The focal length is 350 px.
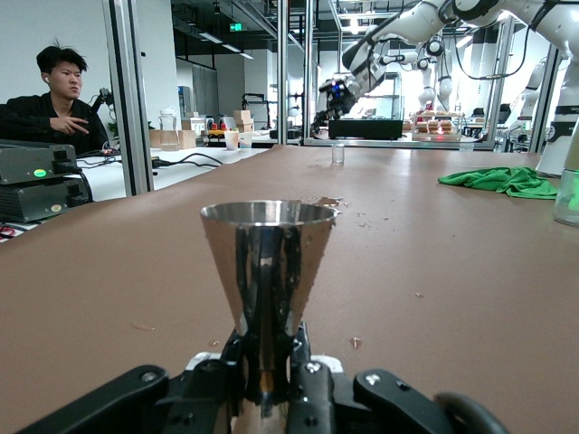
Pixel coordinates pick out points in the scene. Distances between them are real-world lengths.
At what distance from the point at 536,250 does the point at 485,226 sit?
10.0 cm

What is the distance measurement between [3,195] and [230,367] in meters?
0.634

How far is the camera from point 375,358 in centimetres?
24.6

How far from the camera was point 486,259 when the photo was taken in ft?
1.369

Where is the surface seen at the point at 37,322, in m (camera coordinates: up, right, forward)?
(-0.083, -0.209, 0.285)

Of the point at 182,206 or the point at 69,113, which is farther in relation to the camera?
the point at 69,113

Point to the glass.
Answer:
(337, 155)

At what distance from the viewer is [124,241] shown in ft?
1.509

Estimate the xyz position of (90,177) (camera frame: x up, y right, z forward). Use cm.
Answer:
(12.3, -57.5, 99.0)

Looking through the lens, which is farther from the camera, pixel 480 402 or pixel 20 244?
pixel 20 244

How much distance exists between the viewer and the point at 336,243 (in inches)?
18.34

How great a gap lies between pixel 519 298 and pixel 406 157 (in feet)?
3.742

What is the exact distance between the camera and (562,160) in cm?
93.7

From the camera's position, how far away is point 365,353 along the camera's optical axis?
0.820 ft

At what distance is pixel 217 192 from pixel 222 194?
1.32 inches

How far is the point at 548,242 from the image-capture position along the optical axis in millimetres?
469

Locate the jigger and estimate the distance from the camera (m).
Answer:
[269,244], 0.100 m

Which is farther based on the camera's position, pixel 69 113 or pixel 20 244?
pixel 69 113

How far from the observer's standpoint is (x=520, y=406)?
0.205 metres
